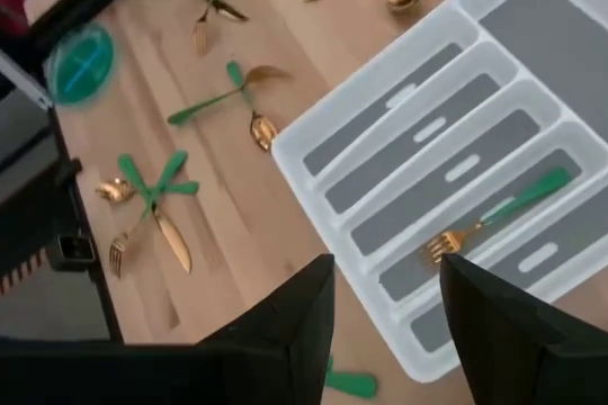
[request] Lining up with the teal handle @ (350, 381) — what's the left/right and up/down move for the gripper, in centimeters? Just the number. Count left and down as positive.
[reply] +1.3, +25.4
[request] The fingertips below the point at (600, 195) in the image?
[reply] yes
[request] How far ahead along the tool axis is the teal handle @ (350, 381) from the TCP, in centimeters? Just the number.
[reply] 19.6
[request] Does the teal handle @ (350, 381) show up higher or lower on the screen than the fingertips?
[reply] lower
